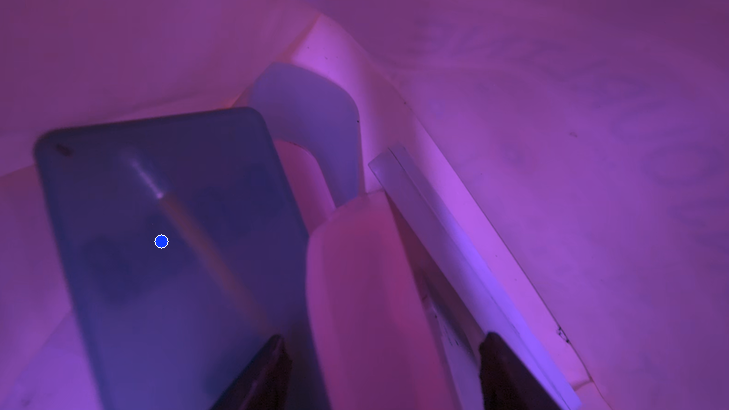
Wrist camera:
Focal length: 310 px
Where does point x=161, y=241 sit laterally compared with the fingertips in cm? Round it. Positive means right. -7
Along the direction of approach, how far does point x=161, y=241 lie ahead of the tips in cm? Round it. 1
